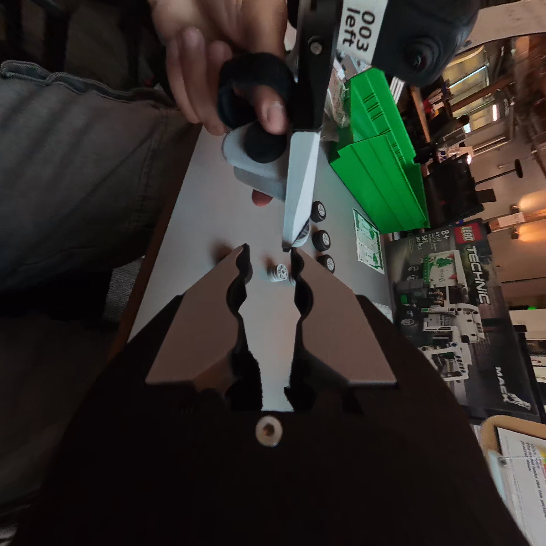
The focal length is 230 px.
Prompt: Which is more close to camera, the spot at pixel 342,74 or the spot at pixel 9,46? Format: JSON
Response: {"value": "spot at pixel 342,74"}

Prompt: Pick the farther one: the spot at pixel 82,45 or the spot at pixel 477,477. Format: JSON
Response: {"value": "spot at pixel 82,45"}

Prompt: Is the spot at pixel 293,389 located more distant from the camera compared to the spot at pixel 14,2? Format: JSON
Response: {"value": false}

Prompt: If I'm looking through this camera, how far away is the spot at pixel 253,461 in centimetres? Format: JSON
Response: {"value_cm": 4.5}

